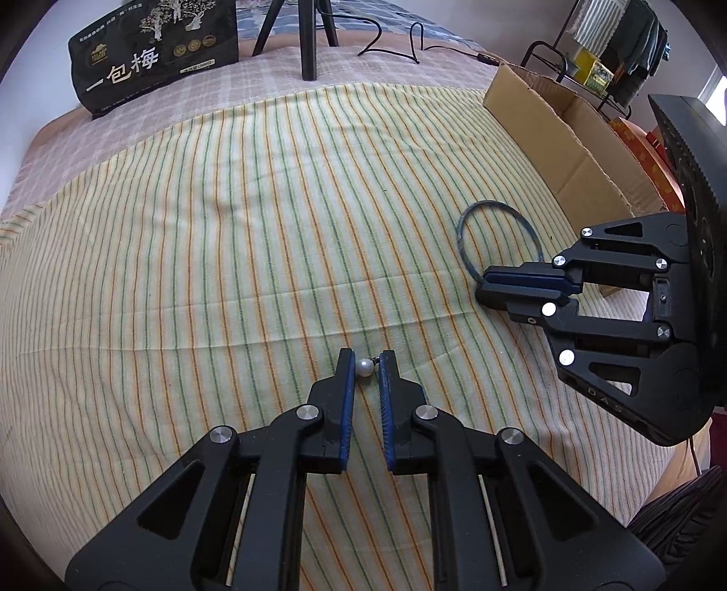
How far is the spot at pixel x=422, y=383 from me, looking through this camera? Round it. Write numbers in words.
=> Twelve centimetres
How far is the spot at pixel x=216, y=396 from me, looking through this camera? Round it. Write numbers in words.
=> Eleven centimetres
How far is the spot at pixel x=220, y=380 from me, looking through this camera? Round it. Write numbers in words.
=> Eleven centimetres
